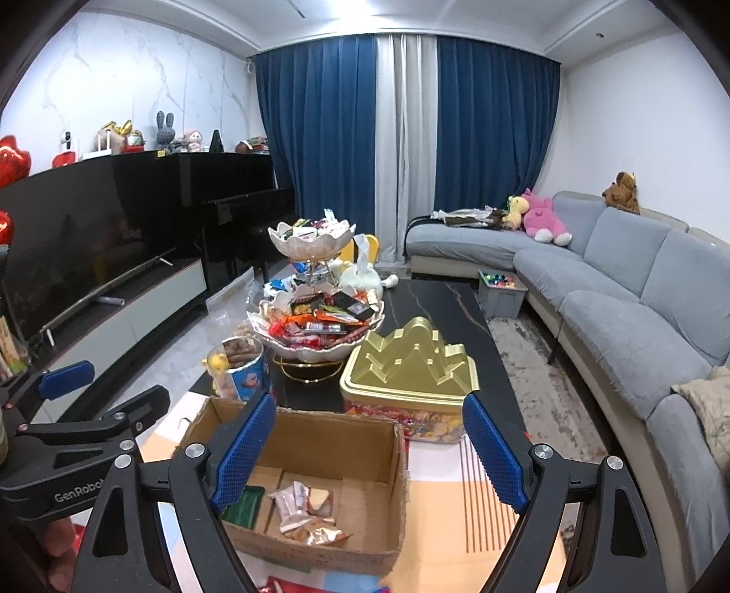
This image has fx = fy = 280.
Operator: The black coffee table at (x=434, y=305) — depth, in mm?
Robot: about 871mm
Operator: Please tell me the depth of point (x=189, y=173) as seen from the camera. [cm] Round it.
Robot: about 139cm
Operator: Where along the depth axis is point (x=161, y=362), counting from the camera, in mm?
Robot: about 1193mm
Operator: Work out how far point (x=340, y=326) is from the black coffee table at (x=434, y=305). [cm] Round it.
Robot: about 44cm
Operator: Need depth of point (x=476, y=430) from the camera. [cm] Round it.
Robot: about 10cm
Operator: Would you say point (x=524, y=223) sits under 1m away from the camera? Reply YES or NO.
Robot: NO
